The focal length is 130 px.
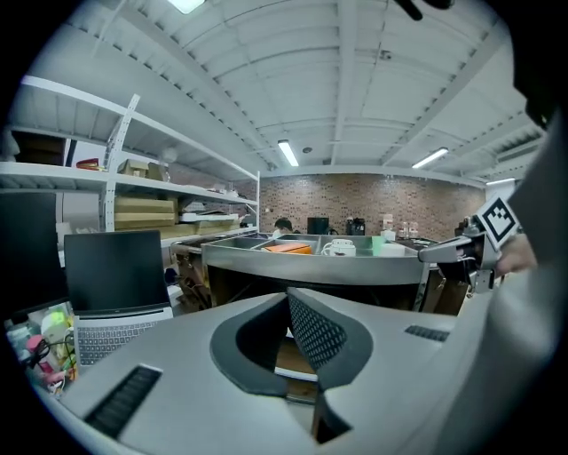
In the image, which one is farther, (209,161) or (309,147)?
(309,147)

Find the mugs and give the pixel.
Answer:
[342, 249]

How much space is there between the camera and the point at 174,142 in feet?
2.695

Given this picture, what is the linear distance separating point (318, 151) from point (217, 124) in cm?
226.3

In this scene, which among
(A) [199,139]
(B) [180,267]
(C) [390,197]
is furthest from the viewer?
(C) [390,197]

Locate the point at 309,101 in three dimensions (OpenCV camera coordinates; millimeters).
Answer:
(345, -1740, 1470)

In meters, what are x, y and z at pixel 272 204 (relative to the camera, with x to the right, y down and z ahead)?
(-0.370, -0.590, 3.829)

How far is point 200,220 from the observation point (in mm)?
1067

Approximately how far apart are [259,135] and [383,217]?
11.532 ft

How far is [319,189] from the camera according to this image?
11.494 feet

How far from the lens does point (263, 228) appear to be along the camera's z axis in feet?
12.846

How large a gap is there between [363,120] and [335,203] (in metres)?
2.074

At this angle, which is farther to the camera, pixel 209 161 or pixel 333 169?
pixel 333 169

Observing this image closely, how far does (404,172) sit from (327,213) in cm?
258.1

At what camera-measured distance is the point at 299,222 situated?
3.669 metres

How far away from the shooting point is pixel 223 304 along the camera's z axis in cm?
51.3

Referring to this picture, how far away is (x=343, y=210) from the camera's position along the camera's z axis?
3372mm

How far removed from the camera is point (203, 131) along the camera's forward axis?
1.580 metres
